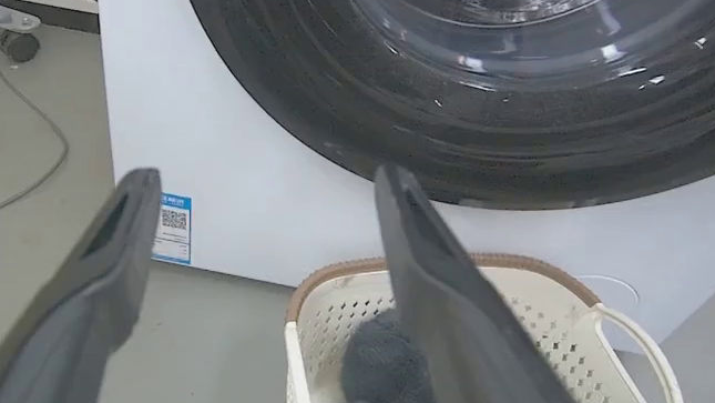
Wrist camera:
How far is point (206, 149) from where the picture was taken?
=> Around 50 cm
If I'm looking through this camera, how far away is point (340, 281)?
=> Around 52 cm
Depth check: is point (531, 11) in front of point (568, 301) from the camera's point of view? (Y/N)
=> Y
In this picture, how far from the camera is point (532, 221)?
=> Around 54 cm
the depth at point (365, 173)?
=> Around 46 cm
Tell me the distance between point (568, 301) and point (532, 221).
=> Around 9 cm
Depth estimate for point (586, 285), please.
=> Around 60 cm
